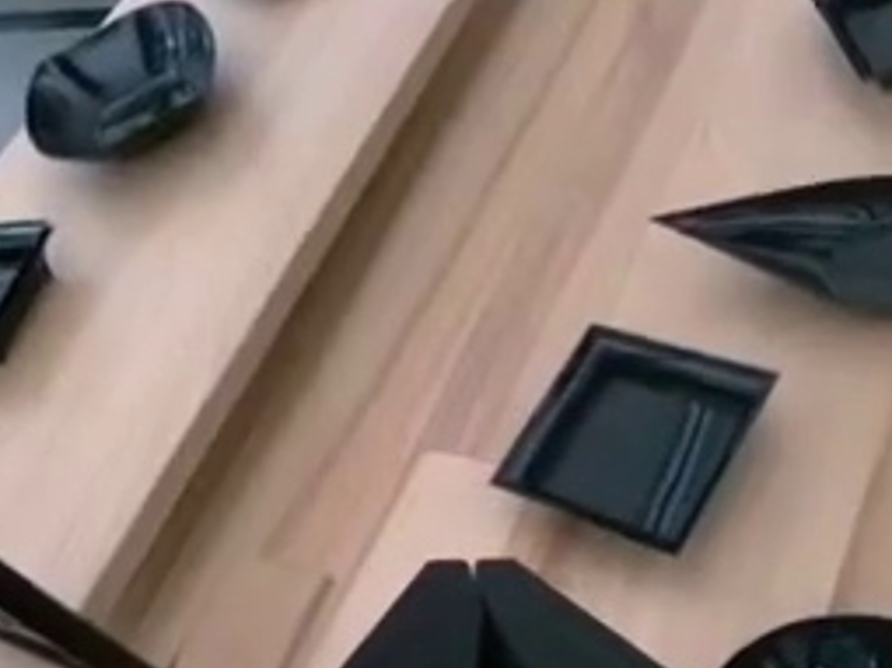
(1) Which side edge of the image is the small square plate @ (641, 417) not close to, left or right?
Solution: left
(2) If this photo were rotated 180 degrees, which side would the small square plate @ (641, 417) be on, right or left?
Solution: left
